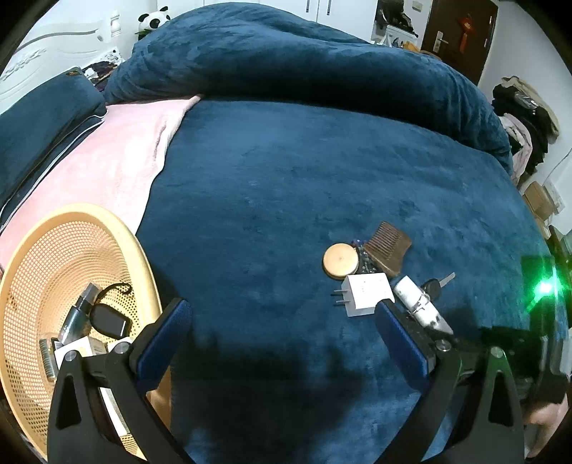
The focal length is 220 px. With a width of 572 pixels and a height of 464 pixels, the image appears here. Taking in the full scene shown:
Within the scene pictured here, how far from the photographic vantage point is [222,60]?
41.1 centimetres

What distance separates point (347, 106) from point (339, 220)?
416 millimetres

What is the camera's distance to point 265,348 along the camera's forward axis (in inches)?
7.30

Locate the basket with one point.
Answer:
(88, 250)

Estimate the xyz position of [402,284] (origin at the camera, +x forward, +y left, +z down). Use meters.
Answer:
(0.216, -0.129, 0.050)

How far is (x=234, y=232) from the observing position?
0.850ft

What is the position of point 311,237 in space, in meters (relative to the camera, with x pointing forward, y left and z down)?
(0.260, -0.032, -0.002)

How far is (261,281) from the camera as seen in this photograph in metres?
0.23

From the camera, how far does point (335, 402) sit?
156mm

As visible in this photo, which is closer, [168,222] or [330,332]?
[330,332]

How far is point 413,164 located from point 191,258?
43.6 cm

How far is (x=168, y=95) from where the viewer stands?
518mm

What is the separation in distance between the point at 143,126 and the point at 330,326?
60.8 centimetres

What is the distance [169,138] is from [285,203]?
31.9 cm

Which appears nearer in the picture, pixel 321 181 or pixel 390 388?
pixel 390 388

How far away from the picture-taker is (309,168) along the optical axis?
1.114 ft

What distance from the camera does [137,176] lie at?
1.018 feet

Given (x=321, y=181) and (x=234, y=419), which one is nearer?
(x=234, y=419)
